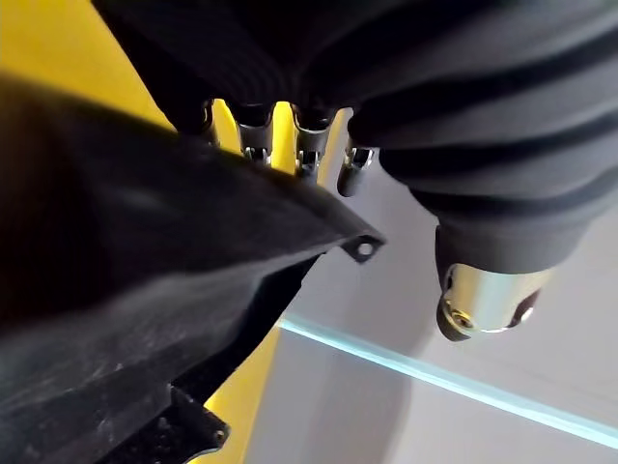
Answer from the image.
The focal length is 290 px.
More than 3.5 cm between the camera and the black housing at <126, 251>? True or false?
true

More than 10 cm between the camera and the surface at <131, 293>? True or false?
false

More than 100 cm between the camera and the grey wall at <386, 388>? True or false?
false

